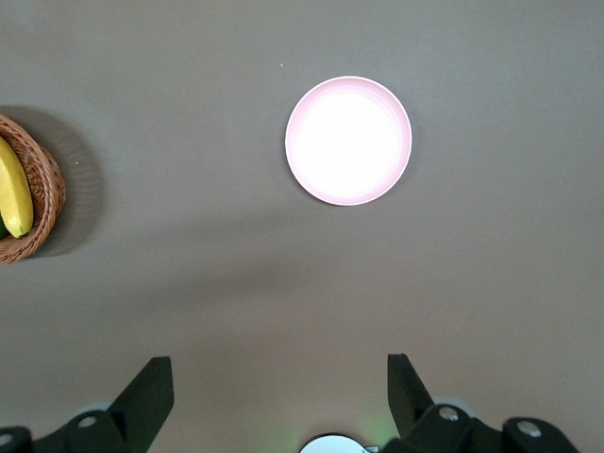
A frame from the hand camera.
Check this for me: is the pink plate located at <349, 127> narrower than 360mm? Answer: Yes.
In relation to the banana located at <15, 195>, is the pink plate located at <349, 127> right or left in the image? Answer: Right.
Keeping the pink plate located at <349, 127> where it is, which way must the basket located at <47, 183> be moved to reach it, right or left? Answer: Right.
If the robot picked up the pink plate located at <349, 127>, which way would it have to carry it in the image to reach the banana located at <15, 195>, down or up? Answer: Down.
